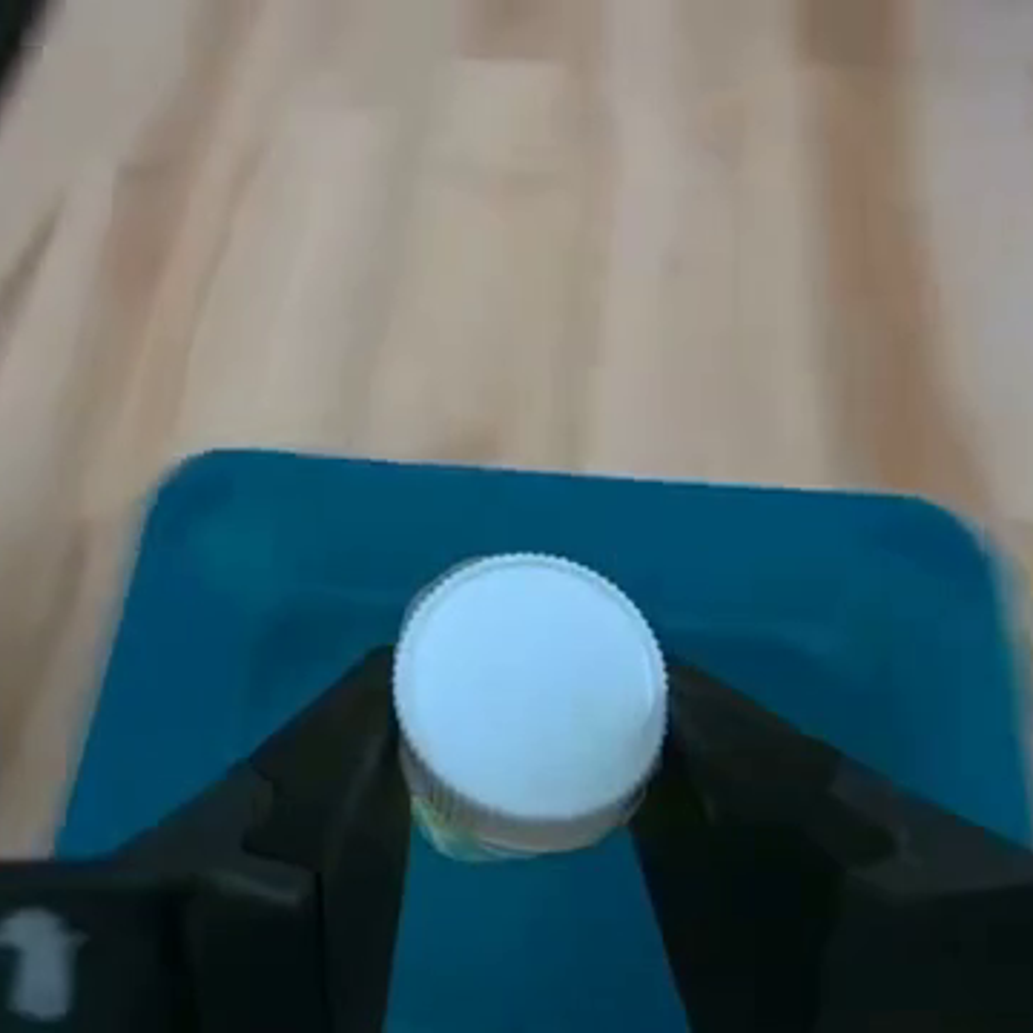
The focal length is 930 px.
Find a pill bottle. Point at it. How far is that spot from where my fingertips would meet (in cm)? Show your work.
Where the fingertips would meet: pixel (526, 687), depth ≈ 11.0 cm
Pill bottle: pixel (526, 698), depth ≈ 8.7 cm
Ahead = object depth - fingertip depth = 8.7 - 11.0 = -2.3 cm
Right of the fingertips ≈ -0.2 cm
Down from the fingertips ≈ -0.3 cm
Distance = √(ahead² + right² + down²) = √((-2.3)² + (-0.2)² + (-0.3)²) = 2.3 cm
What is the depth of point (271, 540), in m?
0.248
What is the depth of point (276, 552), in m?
0.255
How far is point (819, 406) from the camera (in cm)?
28.3
